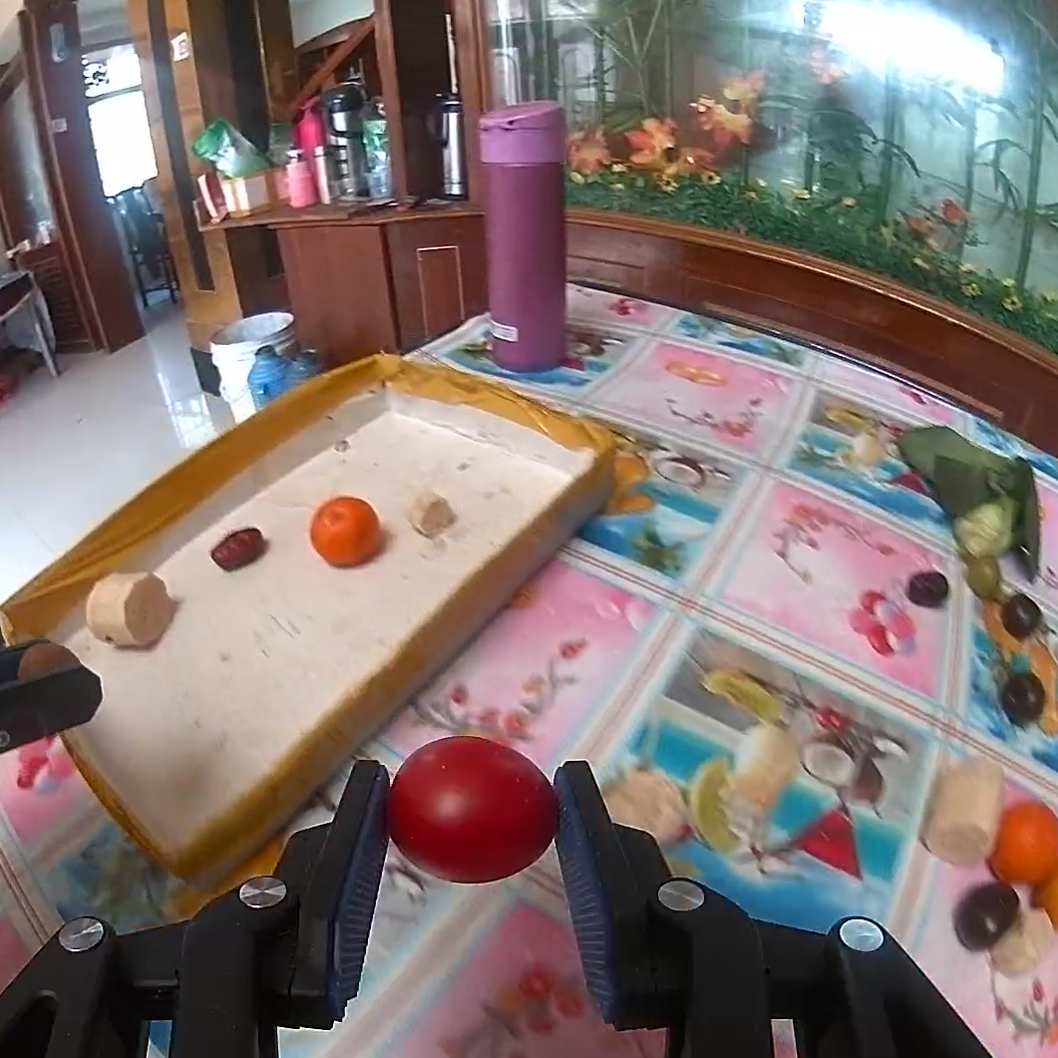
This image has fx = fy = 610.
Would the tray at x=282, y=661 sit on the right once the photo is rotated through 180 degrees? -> yes
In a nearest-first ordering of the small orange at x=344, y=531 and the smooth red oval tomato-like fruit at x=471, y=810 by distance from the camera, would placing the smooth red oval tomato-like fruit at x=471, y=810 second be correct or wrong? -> wrong
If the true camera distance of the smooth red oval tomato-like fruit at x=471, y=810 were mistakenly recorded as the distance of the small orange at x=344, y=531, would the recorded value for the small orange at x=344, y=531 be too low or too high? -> too low
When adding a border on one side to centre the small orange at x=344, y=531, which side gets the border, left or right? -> left
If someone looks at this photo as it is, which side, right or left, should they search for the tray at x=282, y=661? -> left
